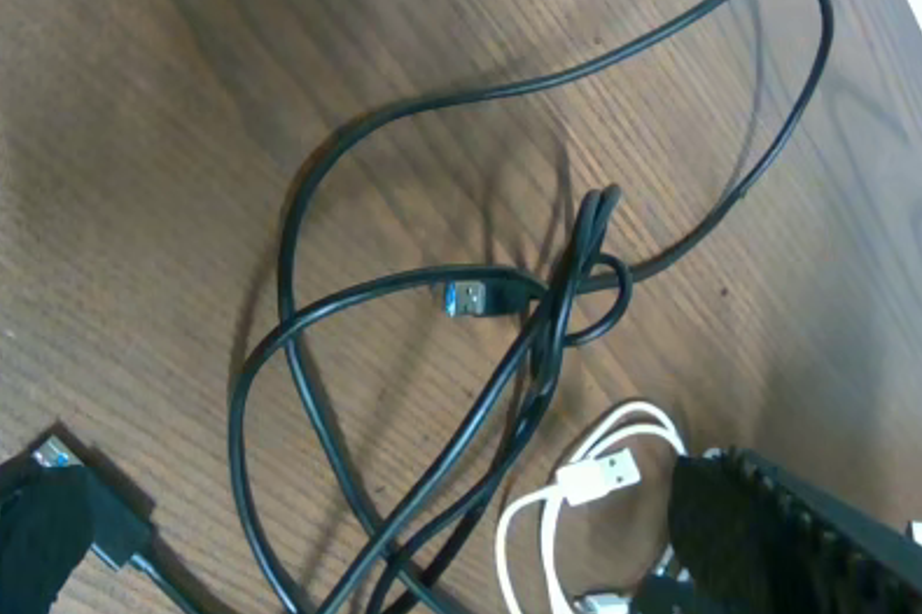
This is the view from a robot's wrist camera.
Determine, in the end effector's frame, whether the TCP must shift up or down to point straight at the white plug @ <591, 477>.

Down.

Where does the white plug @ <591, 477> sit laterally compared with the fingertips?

3.4 in to the right.

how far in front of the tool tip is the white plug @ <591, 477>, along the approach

Around 6.5 in.

